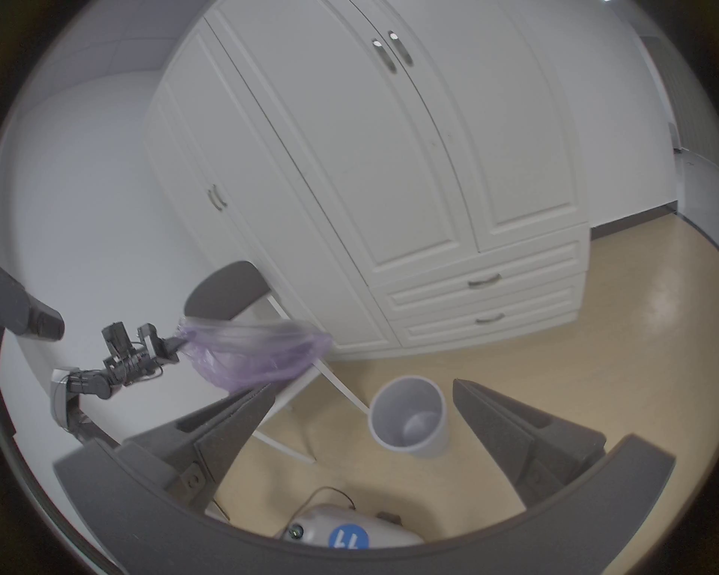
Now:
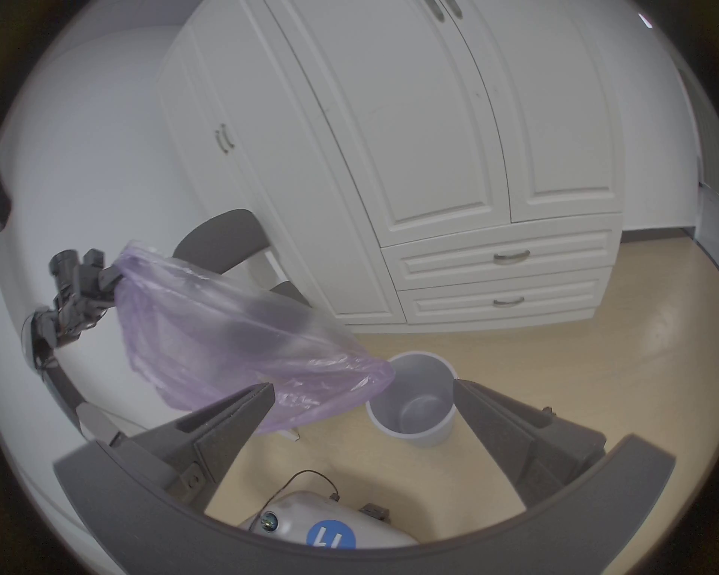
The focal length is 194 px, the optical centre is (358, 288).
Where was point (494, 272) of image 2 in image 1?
[472, 296]
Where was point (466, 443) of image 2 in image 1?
[464, 450]
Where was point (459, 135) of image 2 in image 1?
[422, 185]
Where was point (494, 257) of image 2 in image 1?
[469, 284]
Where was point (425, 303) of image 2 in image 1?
[414, 329]
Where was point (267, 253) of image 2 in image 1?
[269, 297]
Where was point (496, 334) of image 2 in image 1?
[485, 347]
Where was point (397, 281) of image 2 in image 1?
[387, 313]
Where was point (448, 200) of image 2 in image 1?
[420, 242]
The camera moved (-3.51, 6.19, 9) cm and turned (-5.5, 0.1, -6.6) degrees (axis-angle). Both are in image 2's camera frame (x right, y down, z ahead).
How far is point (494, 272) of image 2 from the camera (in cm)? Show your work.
In image 1: (472, 296)
Lens distortion: too large to triangulate
Depth: about 53.4 cm
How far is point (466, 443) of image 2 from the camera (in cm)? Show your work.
In image 1: (464, 450)
Lens distortion: too large to triangulate
Depth: about 42.6 cm
